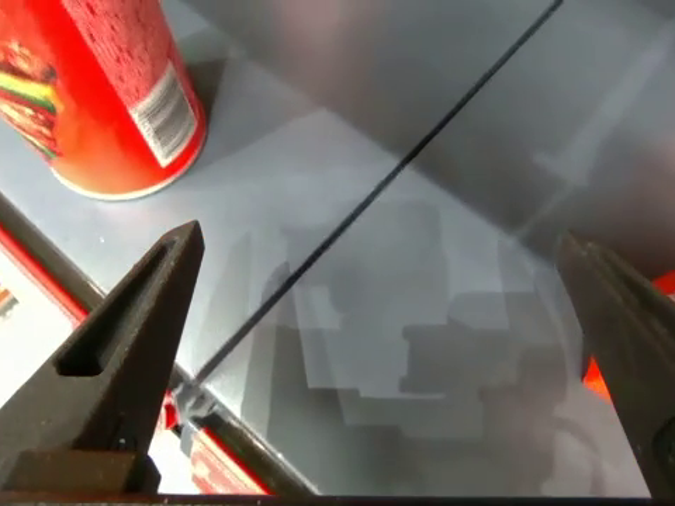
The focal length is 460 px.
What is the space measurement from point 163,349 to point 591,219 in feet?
0.644

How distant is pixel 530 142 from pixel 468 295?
92mm

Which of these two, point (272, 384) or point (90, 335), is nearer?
point (90, 335)

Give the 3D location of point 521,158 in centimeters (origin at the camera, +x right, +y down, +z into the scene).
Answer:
(9.0, -4.7, 22.4)

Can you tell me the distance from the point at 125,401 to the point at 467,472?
13.3 centimetres

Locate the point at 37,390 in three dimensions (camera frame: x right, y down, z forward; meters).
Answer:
(-0.047, 0.021, 0.072)

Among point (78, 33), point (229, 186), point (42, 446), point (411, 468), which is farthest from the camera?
point (229, 186)

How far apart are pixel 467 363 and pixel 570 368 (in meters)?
0.043

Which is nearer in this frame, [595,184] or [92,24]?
[92,24]

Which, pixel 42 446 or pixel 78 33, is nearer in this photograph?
pixel 42 446

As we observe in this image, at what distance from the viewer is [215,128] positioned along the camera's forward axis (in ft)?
0.714

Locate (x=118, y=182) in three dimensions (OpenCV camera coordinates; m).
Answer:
(-0.087, -0.028, 0.184)

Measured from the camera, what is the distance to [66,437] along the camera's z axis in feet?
0.212

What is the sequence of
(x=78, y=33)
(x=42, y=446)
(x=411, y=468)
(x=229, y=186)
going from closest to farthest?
1. (x=42, y=446)
2. (x=78, y=33)
3. (x=411, y=468)
4. (x=229, y=186)

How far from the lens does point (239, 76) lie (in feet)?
0.757

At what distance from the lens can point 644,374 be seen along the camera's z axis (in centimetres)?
8.4

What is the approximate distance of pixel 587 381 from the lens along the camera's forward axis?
17.8 centimetres

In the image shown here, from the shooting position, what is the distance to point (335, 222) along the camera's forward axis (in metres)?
0.202

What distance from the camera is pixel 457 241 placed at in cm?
20.3

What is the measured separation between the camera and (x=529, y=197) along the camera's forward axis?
214mm

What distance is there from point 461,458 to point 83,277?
6.42 inches

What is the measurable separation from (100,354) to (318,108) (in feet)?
0.568

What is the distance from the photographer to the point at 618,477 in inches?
6.57
